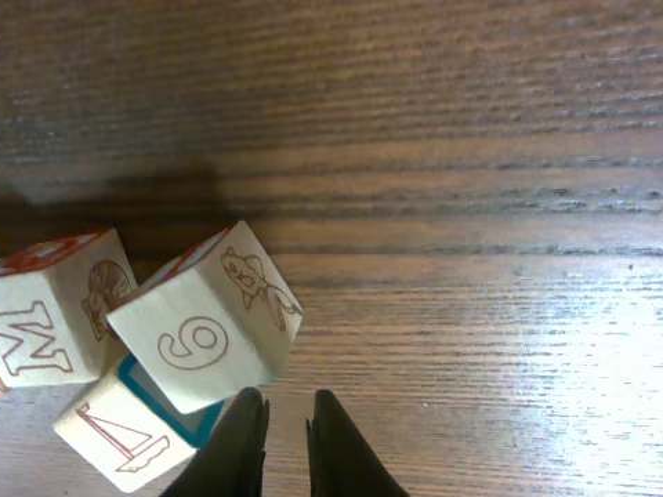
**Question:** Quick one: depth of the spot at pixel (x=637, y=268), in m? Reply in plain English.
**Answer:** Estimated at 0.110 m.

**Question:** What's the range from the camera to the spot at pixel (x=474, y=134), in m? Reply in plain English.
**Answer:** Depth: 0.102 m.

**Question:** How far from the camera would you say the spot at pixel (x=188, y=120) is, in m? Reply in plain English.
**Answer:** Close to 0.107 m.

